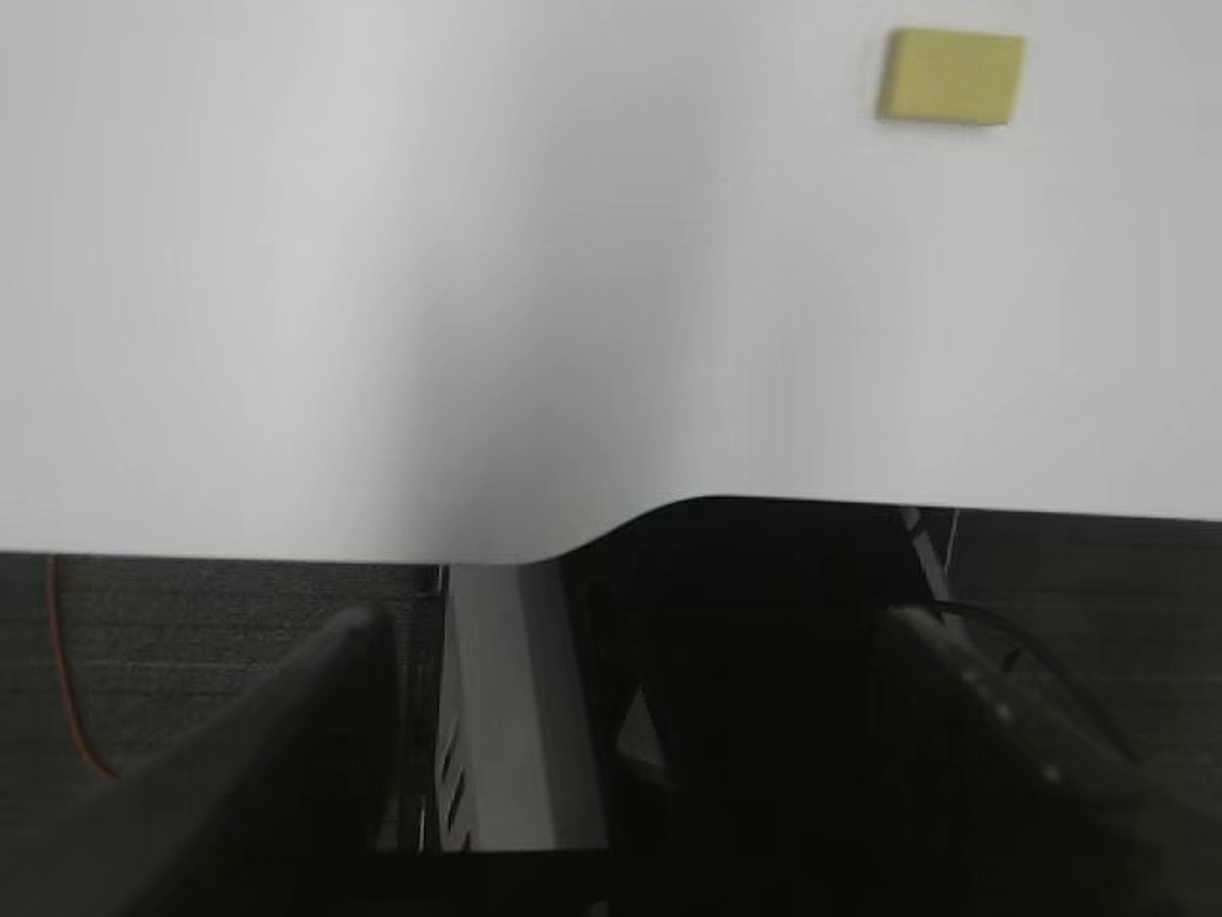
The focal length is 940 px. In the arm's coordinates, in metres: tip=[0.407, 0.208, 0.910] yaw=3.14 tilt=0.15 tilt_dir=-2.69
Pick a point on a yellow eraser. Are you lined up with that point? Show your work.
Yellow eraser: at (957, 77)
Going straight down, the gripper lands at: (555, 407)
Gap right in the image ≈ 0.097 m
Gap up in the image ≈ 0.082 m
Image right, in the arm's axes = (cos(yaw), sin(yaw)) = (cos(3.14), sin(3.14)) = (-1.000, 0.002)
Image up, in the arm's axes = (-sin(yaw), cos(yaw)) = (-0.002, -1.000)
Move = gap right × image right + gap up × image up = 0.097 × (-1.000, 0.002) + 0.082 × (-0.002, -1.000) = (-0.097, -0.082) m
Goal = tip + move = (0.407, 0.208) + (-0.097, -0.082) = (0.310, 0.126) m
Distance to move = √((-0.097)² + (-0.082)²) = 0.127 m
Lined up (within 0.02 m)? 0.127 ≥ 0.02, so no
